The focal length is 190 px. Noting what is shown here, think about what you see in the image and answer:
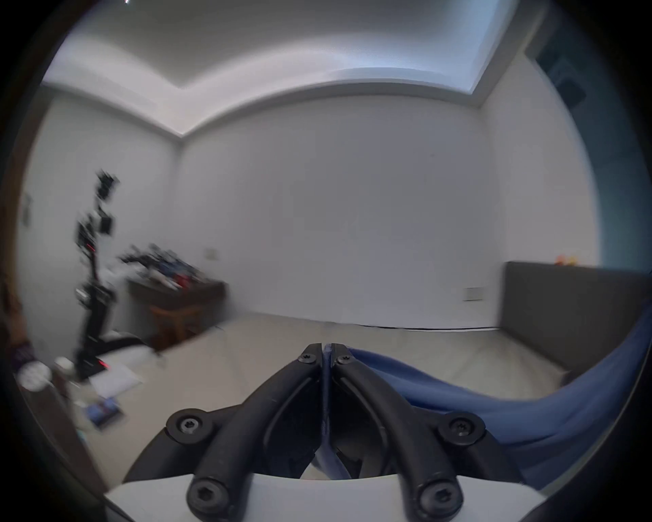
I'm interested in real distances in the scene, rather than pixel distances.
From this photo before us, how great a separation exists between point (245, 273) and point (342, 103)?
1678 millimetres

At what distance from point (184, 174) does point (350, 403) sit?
8.460 ft

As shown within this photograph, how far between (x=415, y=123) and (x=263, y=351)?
1861 millimetres

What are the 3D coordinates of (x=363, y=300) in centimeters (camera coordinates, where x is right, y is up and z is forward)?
(25.7, -26.7, 130.6)

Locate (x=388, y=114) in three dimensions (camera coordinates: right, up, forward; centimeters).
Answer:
(49.7, 117.3, 119.2)

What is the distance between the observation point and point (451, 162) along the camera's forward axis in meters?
1.098

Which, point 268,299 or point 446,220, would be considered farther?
point 268,299

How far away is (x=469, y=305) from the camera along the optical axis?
3.625ft

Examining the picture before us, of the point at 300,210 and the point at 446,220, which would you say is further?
the point at 300,210

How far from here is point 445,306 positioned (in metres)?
1.157

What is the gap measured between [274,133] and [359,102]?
2.571 feet

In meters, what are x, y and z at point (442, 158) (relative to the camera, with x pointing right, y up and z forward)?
(0.850, 0.755, 1.114)

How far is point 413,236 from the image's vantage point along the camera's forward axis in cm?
120.8

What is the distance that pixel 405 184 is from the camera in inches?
47.37

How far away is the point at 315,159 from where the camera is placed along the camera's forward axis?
1.349m

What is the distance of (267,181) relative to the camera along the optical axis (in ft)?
4.751

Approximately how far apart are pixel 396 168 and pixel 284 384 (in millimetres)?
1444

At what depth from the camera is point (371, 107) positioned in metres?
1.222

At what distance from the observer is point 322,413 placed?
8.3 cm

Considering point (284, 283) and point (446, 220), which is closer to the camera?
point (446, 220)

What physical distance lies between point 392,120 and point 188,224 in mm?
2164
